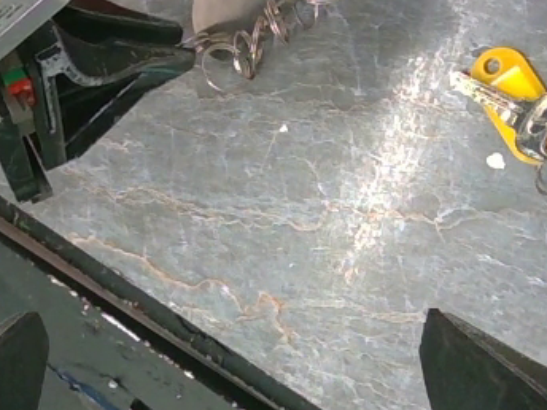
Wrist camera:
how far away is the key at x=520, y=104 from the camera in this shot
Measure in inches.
Around 10.5 inches

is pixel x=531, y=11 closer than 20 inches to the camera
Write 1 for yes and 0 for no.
1

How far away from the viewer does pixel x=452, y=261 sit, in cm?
Around 29.6 centimetres

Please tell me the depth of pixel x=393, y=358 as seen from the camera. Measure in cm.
Around 31.8 centimetres

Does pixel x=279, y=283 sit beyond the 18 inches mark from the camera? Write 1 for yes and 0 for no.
0

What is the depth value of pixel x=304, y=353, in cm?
Around 34.3 centimetres

